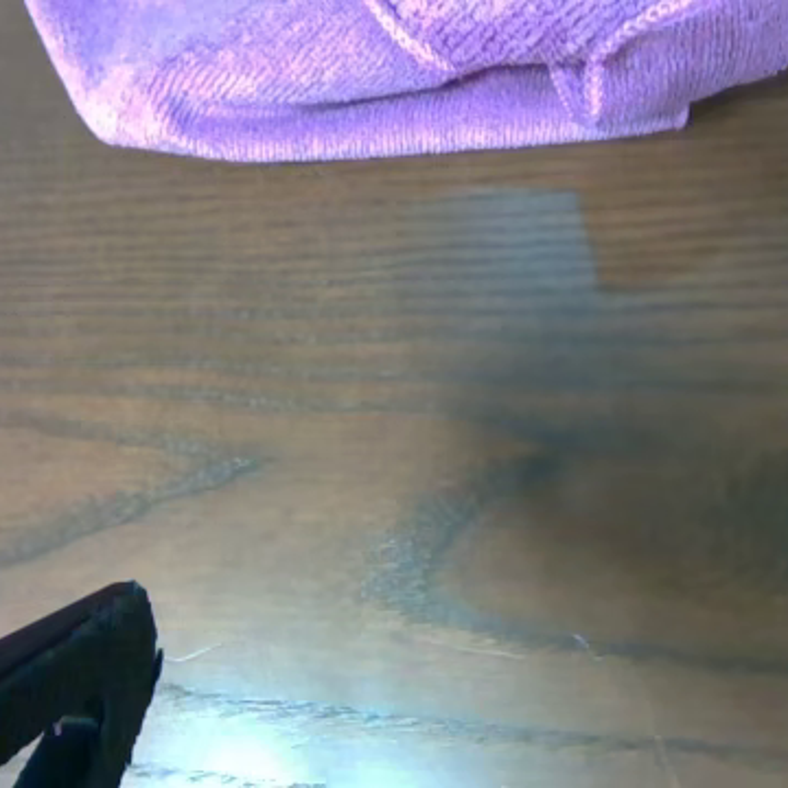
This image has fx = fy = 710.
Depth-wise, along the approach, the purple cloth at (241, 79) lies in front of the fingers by 13.8 centimeters.
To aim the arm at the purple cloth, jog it 7.0 centimeters to the left and 6.8 centimeters up.
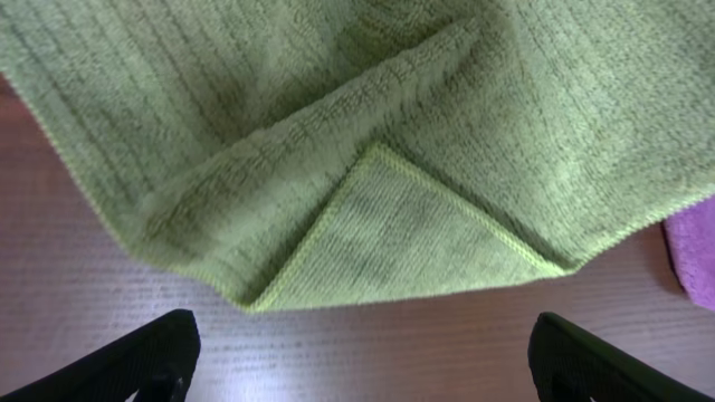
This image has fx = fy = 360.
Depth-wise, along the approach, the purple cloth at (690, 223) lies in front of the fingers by 9.0 centimeters.
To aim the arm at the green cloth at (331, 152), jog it 1.0 centimeters to the left and 3.0 centimeters up.
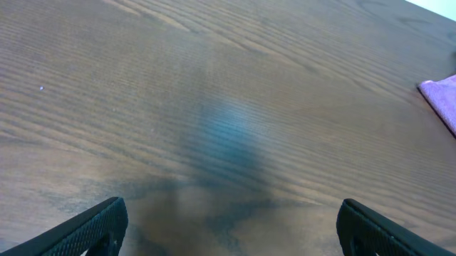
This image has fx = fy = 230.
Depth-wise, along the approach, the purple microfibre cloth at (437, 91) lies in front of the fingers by 27.6 centimeters.
